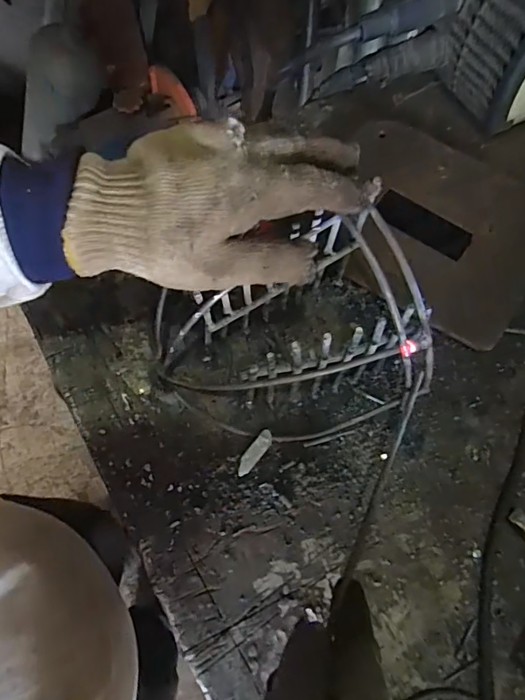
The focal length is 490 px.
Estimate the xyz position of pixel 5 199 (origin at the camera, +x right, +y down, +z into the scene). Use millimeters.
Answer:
(-131, -77, 248)

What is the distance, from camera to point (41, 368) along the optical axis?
52.29 inches

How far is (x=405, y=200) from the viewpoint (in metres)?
0.476

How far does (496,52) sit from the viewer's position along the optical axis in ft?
1.457

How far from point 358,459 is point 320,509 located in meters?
0.050

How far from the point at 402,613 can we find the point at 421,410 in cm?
15.5

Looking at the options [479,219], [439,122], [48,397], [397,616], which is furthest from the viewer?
[48,397]

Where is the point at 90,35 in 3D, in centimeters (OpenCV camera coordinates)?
(-38.8, -70.9, 109.4)

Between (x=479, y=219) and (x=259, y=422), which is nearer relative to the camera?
(x=259, y=422)

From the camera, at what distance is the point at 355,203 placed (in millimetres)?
299

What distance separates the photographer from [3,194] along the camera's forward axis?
0.808ft

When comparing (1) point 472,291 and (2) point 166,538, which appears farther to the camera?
(1) point 472,291

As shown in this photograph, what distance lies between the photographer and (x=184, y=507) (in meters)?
0.368

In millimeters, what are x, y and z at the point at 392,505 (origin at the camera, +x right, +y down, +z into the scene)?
(102, 121, 379)

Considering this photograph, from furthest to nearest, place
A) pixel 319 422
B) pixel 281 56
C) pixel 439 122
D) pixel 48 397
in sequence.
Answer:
pixel 48 397 → pixel 281 56 → pixel 439 122 → pixel 319 422

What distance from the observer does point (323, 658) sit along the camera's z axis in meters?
0.251

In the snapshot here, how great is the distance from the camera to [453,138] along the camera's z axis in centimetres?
52.1

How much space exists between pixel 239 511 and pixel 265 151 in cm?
25.5

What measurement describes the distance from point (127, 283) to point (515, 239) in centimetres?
36.4

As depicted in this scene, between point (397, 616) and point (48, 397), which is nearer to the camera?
point (397, 616)

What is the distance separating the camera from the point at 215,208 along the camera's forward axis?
0.847 feet

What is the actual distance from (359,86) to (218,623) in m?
0.519

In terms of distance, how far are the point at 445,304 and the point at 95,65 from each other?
112.7 centimetres
